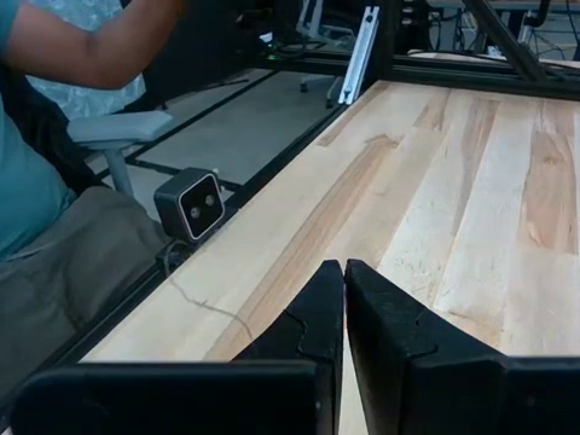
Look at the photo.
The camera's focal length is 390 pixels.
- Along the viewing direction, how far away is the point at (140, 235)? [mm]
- Approx. 623 millimeters
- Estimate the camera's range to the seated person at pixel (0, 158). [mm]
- Approx. 554 millimeters
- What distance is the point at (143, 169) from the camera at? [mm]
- Approx. 2292 millimeters
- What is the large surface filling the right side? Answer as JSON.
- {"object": "wooden tabletop"}
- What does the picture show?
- A black gripper points over a light wooden tabletop, with a small dark boxy device at the table's edge and a person in a teal shirt seated on the left.
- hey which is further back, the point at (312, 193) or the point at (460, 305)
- The point at (312, 193)
